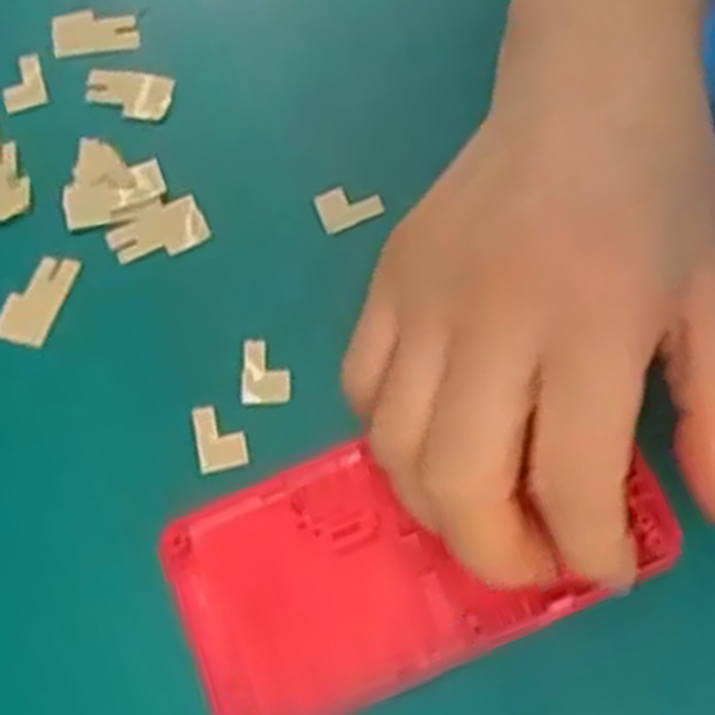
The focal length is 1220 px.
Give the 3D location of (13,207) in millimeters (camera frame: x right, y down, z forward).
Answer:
(-102, -45, 368)

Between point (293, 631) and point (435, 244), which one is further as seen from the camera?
point (293, 631)

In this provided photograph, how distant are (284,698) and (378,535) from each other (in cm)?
4.5

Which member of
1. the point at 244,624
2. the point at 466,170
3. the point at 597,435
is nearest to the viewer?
the point at 597,435

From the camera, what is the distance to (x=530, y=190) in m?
0.27

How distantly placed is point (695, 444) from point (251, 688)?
0.12m

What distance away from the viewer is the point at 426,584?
30.9 centimetres

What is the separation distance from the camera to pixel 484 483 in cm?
25.8

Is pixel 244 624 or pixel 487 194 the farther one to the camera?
pixel 244 624

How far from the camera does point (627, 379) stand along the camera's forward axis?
25.5cm

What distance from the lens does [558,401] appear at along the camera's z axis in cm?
25.5

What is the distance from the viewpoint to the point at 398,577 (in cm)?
31.1

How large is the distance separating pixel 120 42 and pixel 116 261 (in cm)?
7.6

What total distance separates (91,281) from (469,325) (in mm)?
146

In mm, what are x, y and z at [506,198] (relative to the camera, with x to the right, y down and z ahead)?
(33, -35, 266)

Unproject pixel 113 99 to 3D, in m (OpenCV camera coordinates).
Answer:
(-0.075, -0.080, 0.377)

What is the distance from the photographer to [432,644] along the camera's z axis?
30.4 centimetres

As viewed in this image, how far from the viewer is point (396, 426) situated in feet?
0.87

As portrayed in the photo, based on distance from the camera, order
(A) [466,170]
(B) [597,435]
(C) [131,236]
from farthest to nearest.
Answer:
(C) [131,236] > (A) [466,170] > (B) [597,435]

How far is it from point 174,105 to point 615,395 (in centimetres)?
18.6

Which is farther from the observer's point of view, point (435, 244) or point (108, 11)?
point (108, 11)

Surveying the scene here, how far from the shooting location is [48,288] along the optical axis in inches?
14.16

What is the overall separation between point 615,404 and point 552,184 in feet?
0.16
